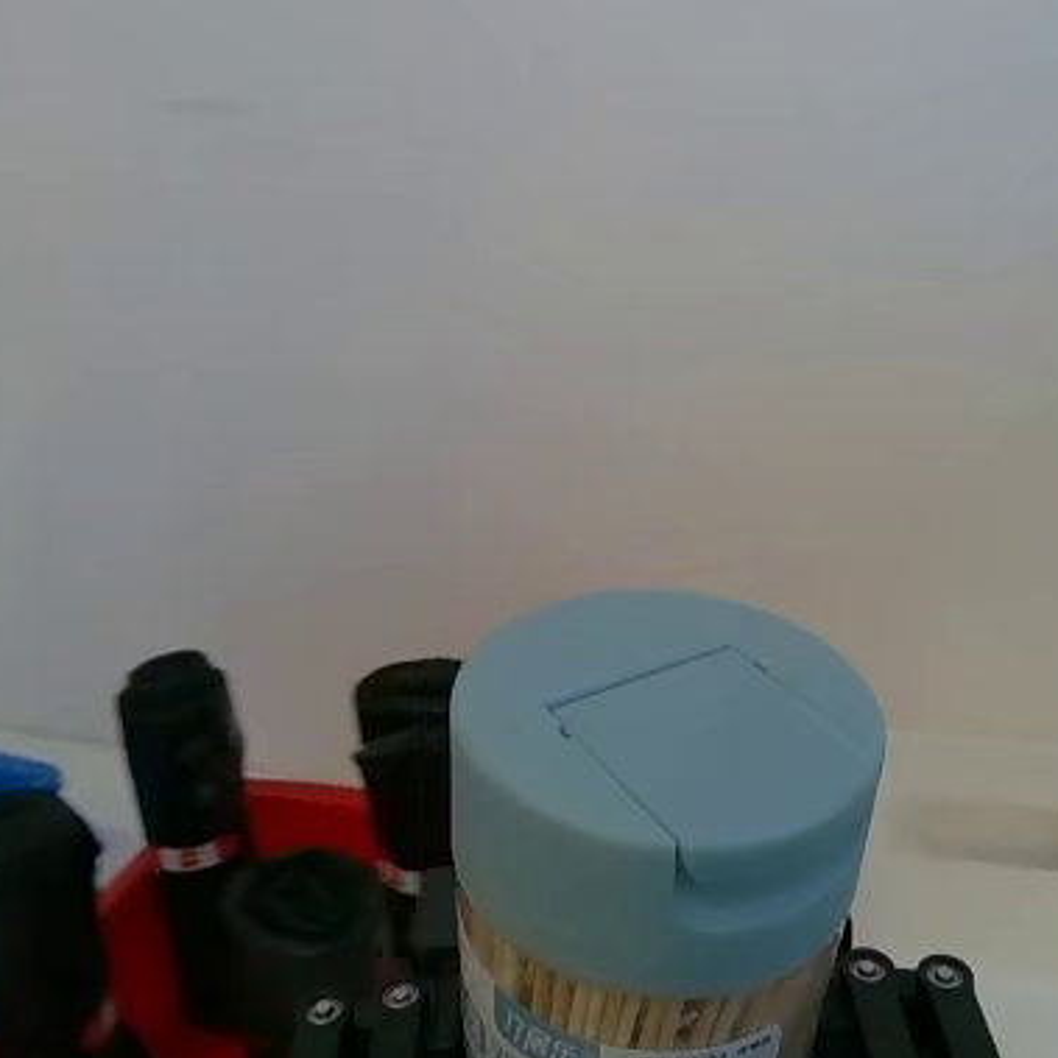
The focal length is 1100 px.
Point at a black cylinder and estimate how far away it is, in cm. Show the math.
Pixel: (174, 707)
Opposite edges: (156, 851), (248, 829)
Size in the image = √((248 − 156)² + (851 − 829)²) = 95 px
True size ≈ 3.3 cm
Depth = focal length × true size ÷ size in the image = 1100 × 3.3 ÷ 95 = 38.2 cm
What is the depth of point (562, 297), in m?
0.47
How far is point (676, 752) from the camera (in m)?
0.11
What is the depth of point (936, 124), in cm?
41.4
